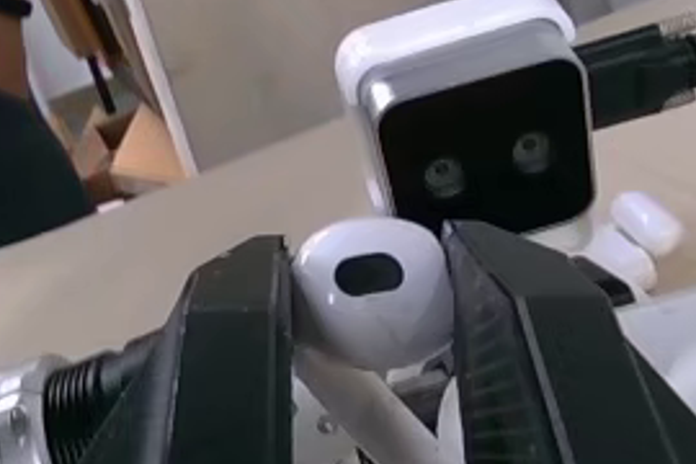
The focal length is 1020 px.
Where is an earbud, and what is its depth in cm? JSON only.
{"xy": [372, 279], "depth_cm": 10.1}
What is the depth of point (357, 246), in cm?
10.1
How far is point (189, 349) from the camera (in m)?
0.073
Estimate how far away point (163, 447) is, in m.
0.066
